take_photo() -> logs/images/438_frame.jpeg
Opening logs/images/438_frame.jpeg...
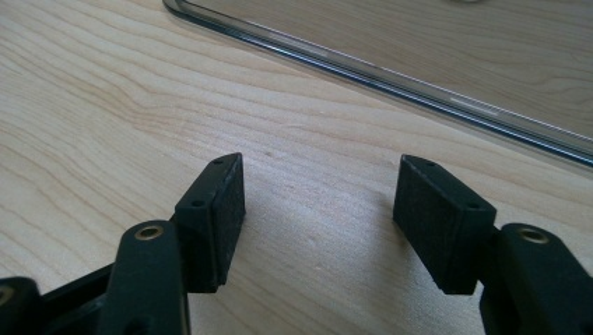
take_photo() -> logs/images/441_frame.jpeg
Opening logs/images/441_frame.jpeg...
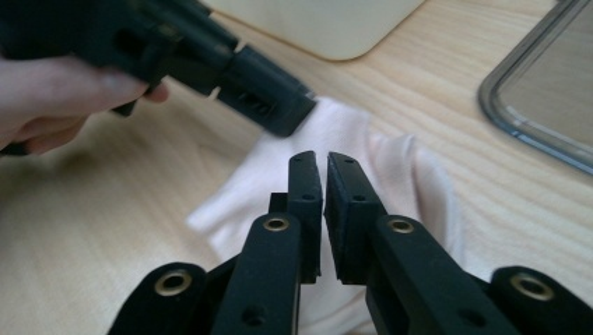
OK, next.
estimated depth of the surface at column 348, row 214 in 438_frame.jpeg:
4.2 inches
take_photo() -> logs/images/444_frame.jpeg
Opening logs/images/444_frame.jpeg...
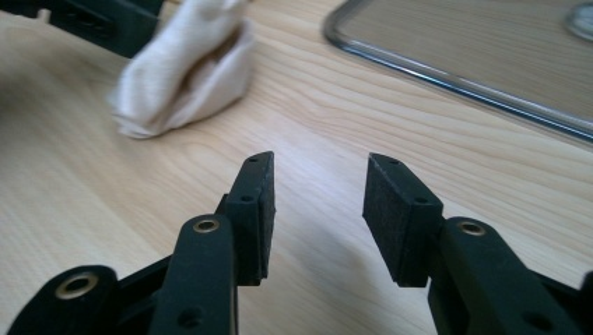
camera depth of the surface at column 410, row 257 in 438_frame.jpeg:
3.9 inches
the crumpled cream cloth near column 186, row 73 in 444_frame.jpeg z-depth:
6.3 inches
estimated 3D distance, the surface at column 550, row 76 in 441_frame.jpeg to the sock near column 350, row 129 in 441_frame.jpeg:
5.2 inches
